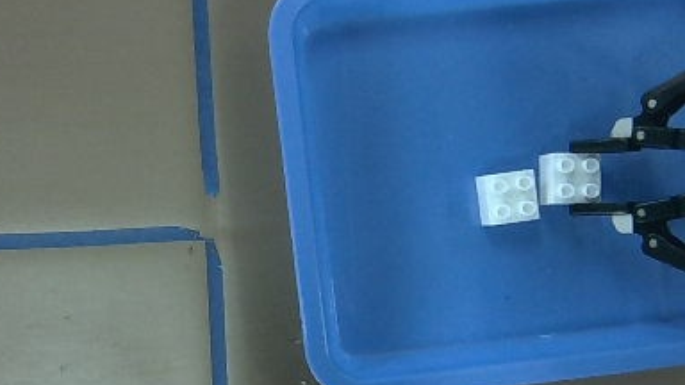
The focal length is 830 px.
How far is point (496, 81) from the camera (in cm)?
53.8
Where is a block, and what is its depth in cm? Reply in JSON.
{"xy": [505, 195], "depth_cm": 52.1}
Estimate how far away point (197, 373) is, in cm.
53.7
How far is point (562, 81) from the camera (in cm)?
54.0
